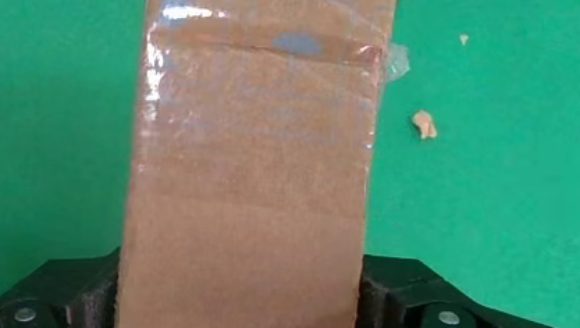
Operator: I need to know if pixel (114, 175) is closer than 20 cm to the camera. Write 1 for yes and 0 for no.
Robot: 0
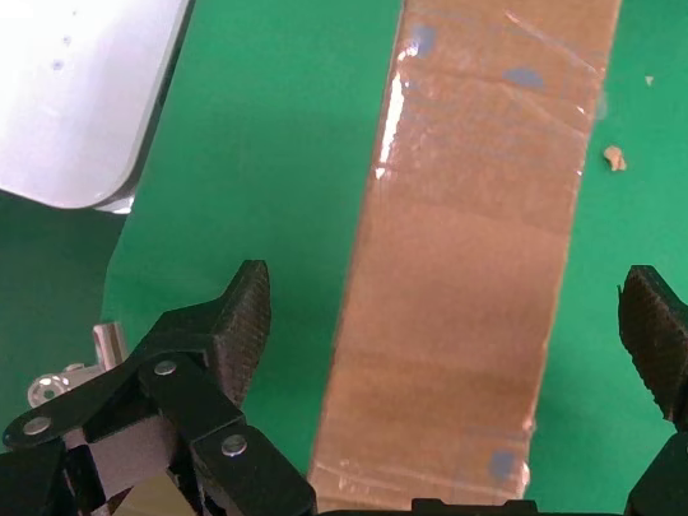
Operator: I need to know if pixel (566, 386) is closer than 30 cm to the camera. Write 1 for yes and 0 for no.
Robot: 0
